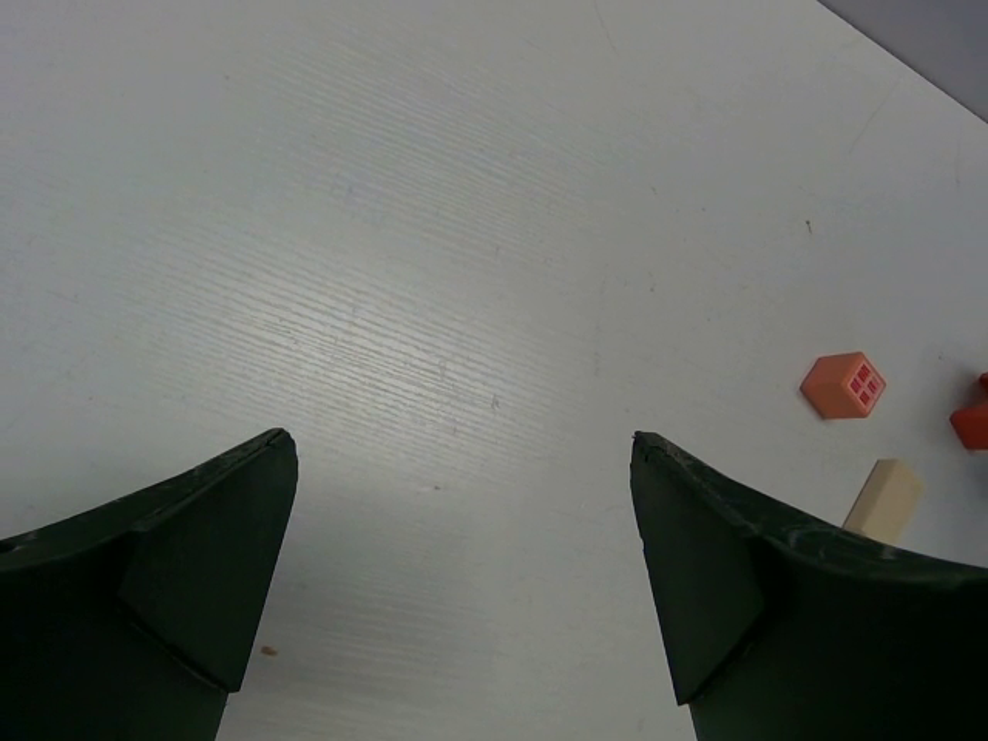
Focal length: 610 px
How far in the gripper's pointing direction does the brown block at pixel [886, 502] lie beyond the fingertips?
Around 4.1 inches.

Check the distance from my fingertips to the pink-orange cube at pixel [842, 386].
Around 12.2 inches.

